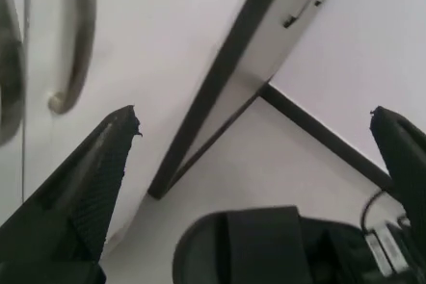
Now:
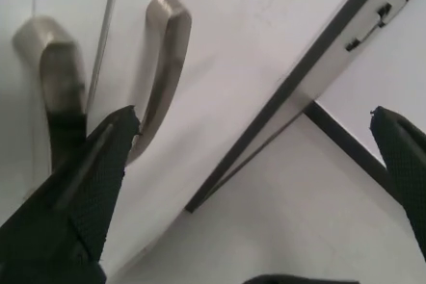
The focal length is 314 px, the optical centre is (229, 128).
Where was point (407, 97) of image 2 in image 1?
[351, 69]
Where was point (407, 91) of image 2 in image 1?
[350, 63]
